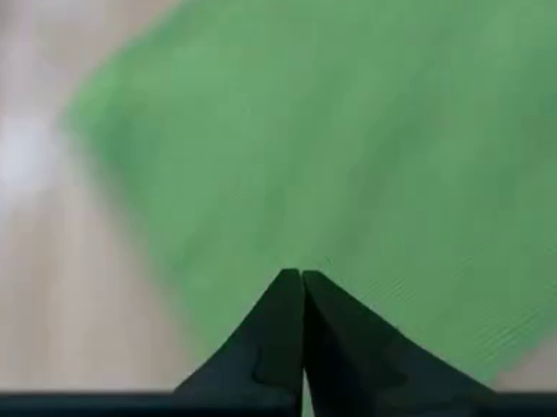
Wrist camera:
1. What depth would a depth sensor at the camera report for the point at x=316, y=305? (Unit: centimetres) Write numbers in words.
nine centimetres
2. How far is the point at x=547, y=42 from me, looking through this camera? (Unit: centimetres) Write numbers in words.
sixteen centimetres
3. depth from camera for the point at x=371, y=180
(Unit: centimetres) Write numbers in words.
seventeen centimetres
4. Compute the depth of the point at x=521, y=191 in camera coordinates. (Unit: centimetres) Write numbers in words.
fifteen centimetres
5. How far back from the lens is the point at x=295, y=106? (Unit: centimetres) Write numbers in words.
nineteen centimetres
6. How far is the point at x=138, y=388 from where the picture was taken? (Unit: centimetres) Write numbers in words.
eighteen centimetres
